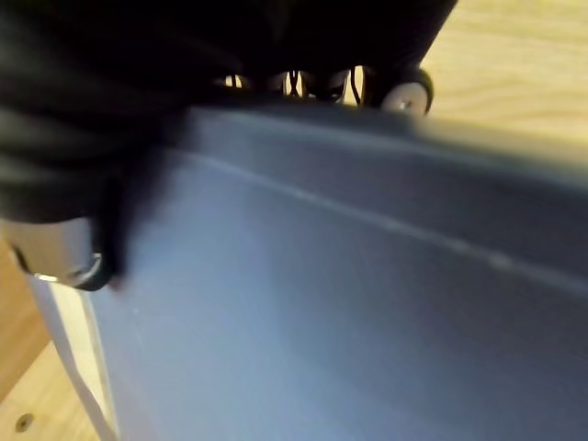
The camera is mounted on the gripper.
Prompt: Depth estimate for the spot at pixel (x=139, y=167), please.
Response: 73mm

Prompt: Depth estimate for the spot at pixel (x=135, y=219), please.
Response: 78mm

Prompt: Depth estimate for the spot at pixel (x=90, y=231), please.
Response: 74mm

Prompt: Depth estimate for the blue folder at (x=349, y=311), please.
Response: 57mm

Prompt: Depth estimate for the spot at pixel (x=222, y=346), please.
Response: 76mm

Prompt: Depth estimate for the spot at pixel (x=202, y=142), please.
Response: 63mm

